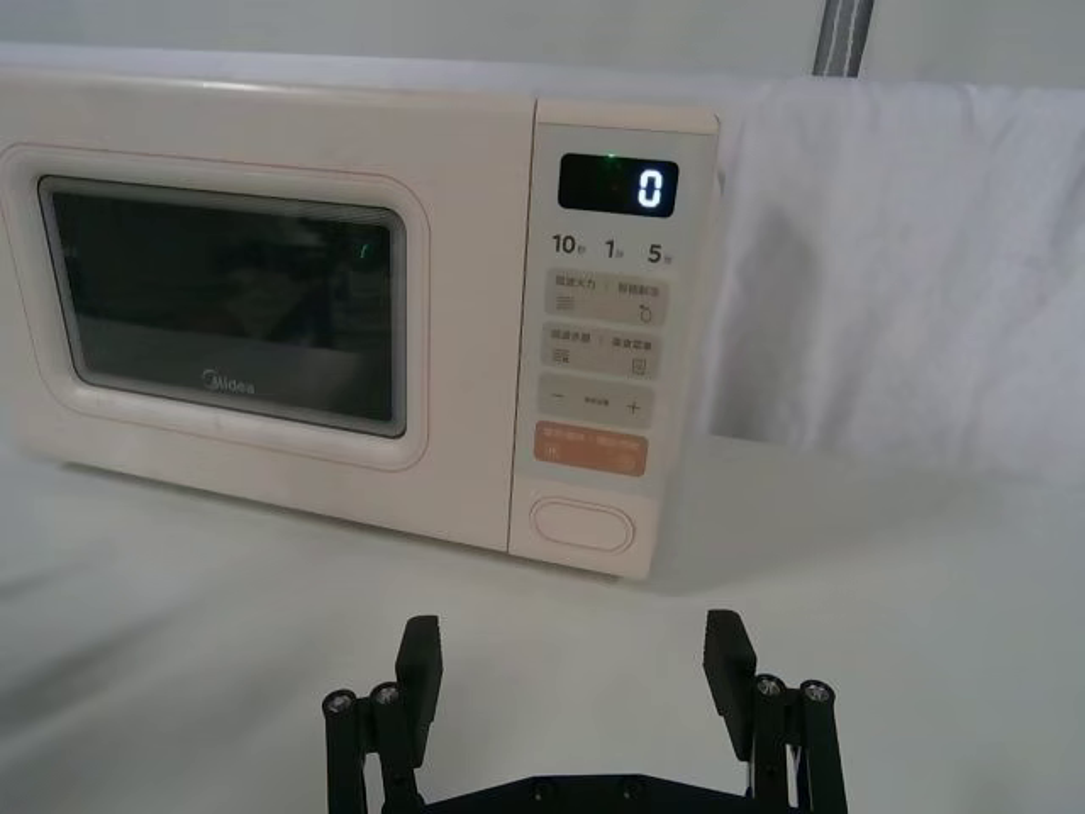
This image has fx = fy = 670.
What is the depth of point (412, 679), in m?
0.15
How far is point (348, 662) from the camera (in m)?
0.32
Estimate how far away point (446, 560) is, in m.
0.39
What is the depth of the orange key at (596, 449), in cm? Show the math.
Real size ≈ 5.8 cm
Edge pixels: (534, 439), (644, 457)
Size in the image = √((644 − 534)² + (457 − 439)²) = 111 px
Distance = focal length × real size / size in the image = 670 × 5.8 / 111 = 35.0 cm
